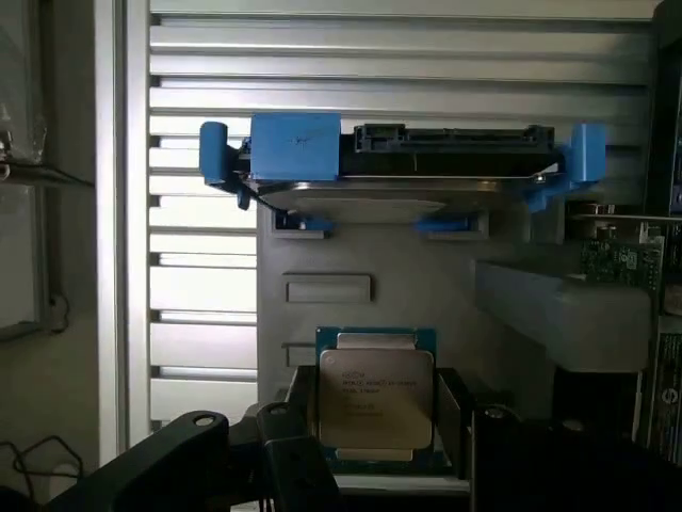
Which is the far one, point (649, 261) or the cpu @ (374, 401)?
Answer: Point (649, 261).
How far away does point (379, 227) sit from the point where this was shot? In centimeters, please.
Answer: 27.5 centimeters.
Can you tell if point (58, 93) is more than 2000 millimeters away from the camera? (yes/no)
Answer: No.
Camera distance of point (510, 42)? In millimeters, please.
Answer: 270 millimeters.
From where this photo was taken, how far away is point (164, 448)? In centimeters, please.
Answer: 8.5 centimeters.
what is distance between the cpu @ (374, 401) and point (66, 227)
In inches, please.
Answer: 48.9 inches.
